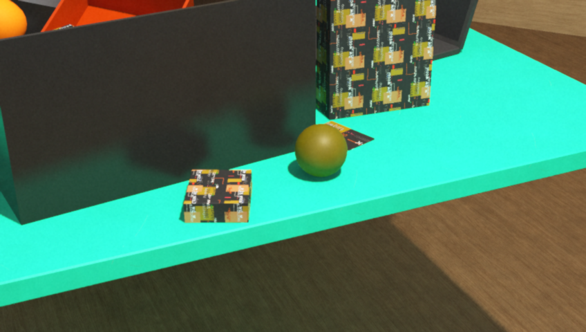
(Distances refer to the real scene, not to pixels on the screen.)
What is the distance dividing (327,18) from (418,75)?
171 mm

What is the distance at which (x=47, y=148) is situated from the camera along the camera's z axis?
963mm

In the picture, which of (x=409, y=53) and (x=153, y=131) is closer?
(x=153, y=131)

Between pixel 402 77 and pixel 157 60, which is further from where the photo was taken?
pixel 402 77

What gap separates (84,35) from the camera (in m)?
0.934

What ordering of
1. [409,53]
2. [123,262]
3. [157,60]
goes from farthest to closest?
[409,53]
[157,60]
[123,262]

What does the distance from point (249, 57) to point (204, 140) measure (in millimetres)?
117

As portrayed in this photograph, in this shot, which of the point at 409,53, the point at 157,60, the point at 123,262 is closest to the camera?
the point at 123,262

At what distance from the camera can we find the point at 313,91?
1126mm

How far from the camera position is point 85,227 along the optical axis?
38.53 inches

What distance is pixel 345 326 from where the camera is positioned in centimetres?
205.6

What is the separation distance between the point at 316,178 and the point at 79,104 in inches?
12.06

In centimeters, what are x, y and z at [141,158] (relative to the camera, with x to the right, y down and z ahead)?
(-18.3, -0.9, 103.1)

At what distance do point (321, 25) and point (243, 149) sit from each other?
232 millimetres

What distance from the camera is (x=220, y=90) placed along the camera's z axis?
1.052m

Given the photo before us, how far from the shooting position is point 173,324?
206.7cm

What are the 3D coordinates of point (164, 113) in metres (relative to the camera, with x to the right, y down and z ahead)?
(-0.155, -0.063, 1.023)

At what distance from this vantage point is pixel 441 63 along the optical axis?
4.751ft

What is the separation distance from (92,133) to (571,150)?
62.5 cm

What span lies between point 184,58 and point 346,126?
304mm

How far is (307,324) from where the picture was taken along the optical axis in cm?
206.2

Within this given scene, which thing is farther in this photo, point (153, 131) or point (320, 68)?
point (320, 68)

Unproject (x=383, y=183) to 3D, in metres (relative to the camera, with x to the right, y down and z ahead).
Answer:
(0.113, 0.022, 1.066)
